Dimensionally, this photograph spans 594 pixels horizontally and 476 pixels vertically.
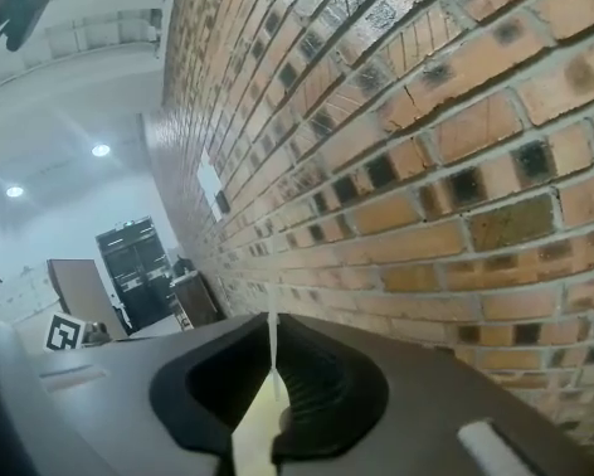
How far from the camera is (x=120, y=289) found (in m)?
4.019

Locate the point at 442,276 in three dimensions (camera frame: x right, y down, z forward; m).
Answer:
(0.225, 0.062, 0.261)

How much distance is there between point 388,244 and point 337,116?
0.229 meters

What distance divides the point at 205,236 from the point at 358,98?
1.419 metres

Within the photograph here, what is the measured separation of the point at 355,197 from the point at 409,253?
0.426 ft

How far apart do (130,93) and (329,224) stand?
162.2cm

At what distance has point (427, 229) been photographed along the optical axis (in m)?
0.254

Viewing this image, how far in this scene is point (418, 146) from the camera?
214 millimetres

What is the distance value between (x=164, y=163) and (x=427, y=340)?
8.539 feet

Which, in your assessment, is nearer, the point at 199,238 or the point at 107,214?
the point at 199,238

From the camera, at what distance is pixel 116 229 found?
4.060 m

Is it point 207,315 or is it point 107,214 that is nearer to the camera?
point 207,315

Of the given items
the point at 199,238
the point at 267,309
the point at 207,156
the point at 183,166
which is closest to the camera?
the point at 207,156

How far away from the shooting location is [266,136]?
1.362 feet

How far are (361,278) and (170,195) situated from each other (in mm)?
2852

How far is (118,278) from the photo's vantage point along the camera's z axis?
13.244 feet

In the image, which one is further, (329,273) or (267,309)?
(267,309)

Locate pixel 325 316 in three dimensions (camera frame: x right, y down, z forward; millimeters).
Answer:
(87, 237, 558)

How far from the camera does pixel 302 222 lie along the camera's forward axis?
456 mm

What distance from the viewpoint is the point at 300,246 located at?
505 millimetres

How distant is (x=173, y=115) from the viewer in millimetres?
934

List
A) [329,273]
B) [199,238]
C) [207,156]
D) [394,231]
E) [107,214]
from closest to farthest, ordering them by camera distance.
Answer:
[394,231], [329,273], [207,156], [199,238], [107,214]

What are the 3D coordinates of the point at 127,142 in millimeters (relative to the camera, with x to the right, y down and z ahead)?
(-5174, -2870, 4072)
